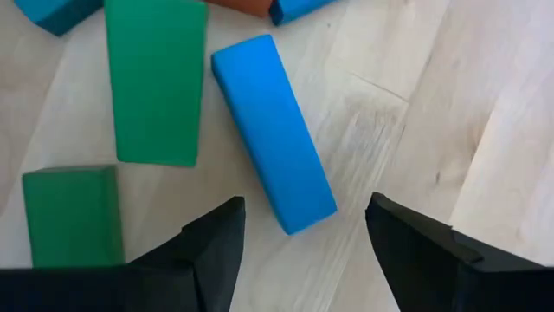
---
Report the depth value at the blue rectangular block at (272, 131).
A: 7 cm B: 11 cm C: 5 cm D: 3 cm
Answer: B: 11 cm
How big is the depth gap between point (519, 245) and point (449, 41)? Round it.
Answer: 2 cm
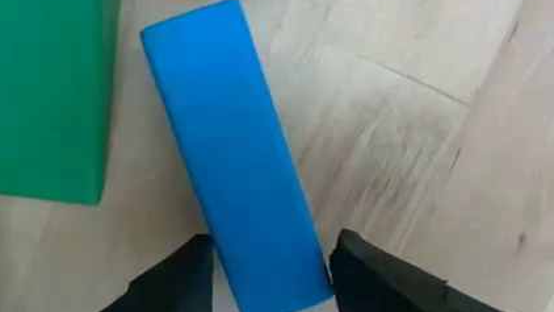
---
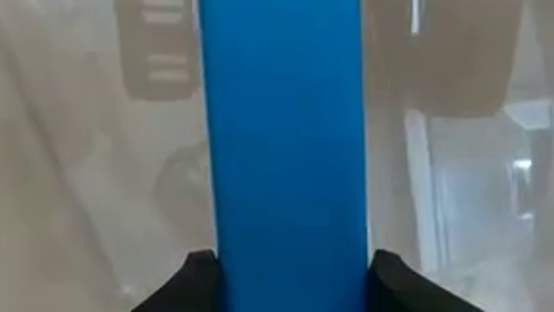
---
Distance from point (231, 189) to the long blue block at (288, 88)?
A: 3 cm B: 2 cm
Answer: B: 2 cm
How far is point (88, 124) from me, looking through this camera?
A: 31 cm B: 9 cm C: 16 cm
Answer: C: 16 cm
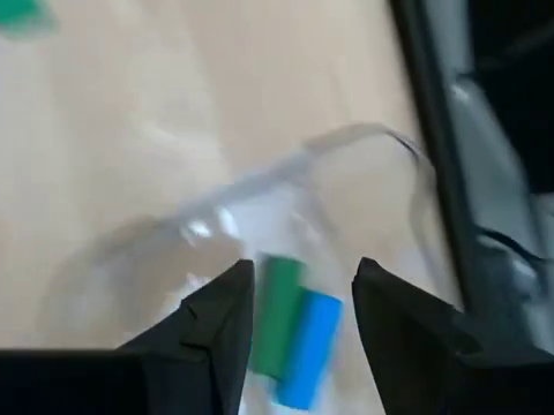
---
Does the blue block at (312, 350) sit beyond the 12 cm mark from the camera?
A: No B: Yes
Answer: B: Yes
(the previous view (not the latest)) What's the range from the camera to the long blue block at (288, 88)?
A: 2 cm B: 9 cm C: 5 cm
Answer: B: 9 cm
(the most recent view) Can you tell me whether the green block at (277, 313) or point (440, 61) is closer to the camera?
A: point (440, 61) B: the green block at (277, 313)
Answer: B: the green block at (277, 313)
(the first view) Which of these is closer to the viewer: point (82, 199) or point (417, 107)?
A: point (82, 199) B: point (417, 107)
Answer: A: point (82, 199)
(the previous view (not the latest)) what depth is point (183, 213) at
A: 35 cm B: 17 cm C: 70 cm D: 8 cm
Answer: B: 17 cm
